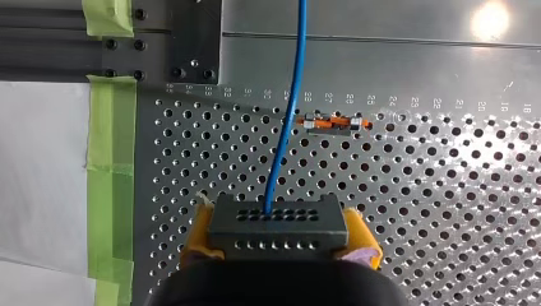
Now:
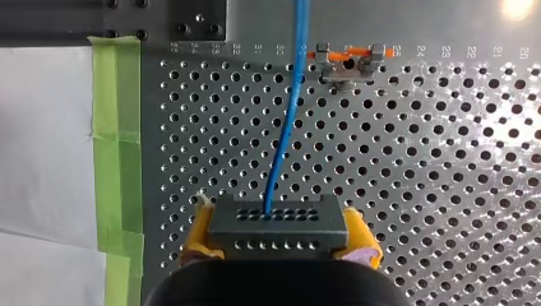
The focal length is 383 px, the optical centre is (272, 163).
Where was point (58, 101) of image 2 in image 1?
[54, 133]
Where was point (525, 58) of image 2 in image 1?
[482, 110]
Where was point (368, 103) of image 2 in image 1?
[345, 145]
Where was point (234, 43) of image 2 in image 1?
[225, 87]
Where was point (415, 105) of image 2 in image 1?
[387, 148]
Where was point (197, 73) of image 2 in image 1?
[190, 112]
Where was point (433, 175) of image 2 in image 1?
[403, 210]
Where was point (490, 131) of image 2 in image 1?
[453, 173]
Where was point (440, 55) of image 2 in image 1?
[410, 105]
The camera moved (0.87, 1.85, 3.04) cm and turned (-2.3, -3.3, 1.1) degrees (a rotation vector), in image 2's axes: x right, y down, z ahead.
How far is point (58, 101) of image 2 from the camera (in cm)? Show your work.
Same point in image 1: (54, 133)
Lens distortion: small
Corrected for the turn = (54, 133) rotated by (2.3, 3.3, -1.1) degrees = (81, 122)
Shift in x = 81 - 58 = 23 px
Pixels from centre = 81 - 272 = -191 px
Depth = (focal length * move right - pixels from centre * move ahead) / shift = (383 * 0.87 - (-191) * 3.04) / 23 = (333.21 - (-580.64)) / 23 = 913.85 / 23 = 39.7 cm
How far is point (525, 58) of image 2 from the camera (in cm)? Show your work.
Same point in image 1: (482, 110)
Lens distortion: small
Corrected for the turn = (482, 110) rotated by (2.3, 3.3, -1.1) degrees = (512, 88)
Shift in y = 88 - 58 = 30 px
Pixels from centre = 88 - 163 = -75 px
Depth = (focal length * move down - pixels from centre * move ahead) / shift = (383 * 1.85 - (-75) * 3.04) / 30 = (708.55 - (-228)) / 30 = 936.55 / 30 = 31.2 cm
